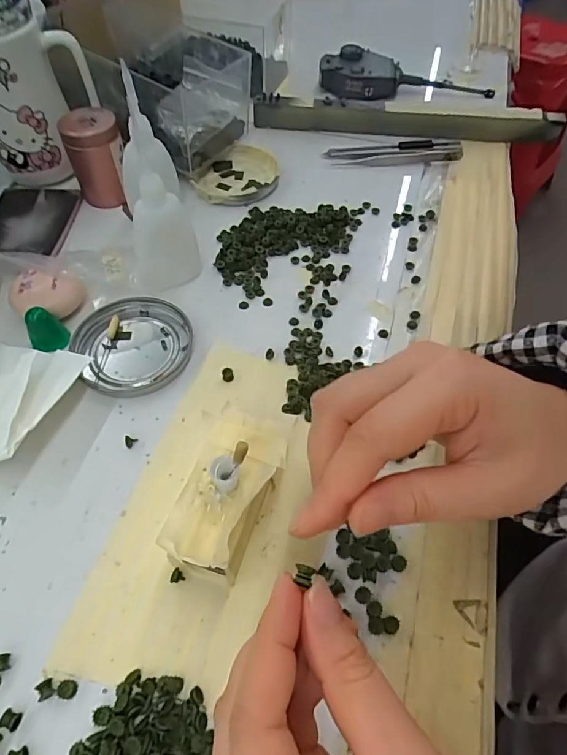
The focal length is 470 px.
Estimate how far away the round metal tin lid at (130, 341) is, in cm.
32.0
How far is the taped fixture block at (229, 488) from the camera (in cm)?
24.6
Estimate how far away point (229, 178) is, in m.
0.423
